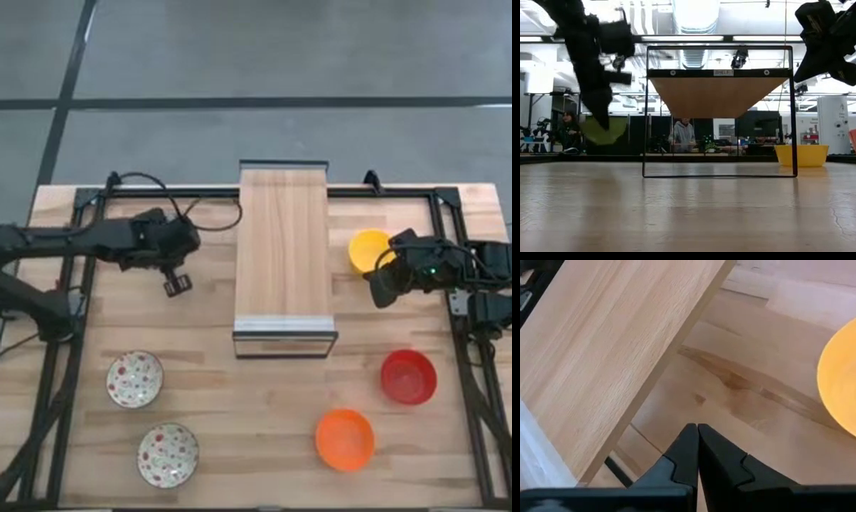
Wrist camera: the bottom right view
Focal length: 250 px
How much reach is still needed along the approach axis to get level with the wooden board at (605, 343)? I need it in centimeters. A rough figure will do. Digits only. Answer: 10
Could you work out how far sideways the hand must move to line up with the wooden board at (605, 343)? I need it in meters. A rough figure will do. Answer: left: 0.07
